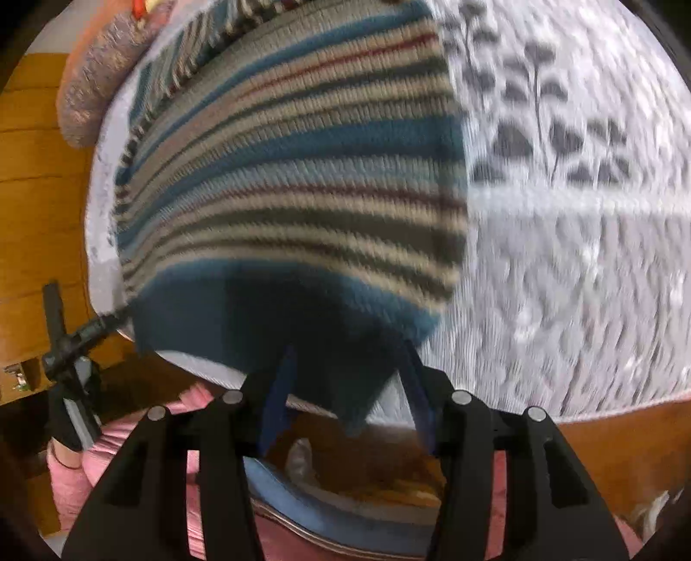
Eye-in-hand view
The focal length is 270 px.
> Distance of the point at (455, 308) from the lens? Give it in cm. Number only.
15.5
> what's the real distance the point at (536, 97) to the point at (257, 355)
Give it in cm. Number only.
30.2
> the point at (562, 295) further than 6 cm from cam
Yes.
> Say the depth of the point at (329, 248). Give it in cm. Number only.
18.1
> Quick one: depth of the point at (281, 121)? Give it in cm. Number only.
18.1
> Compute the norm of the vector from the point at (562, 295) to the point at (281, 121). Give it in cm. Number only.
23.8
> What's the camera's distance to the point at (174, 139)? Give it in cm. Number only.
25.1
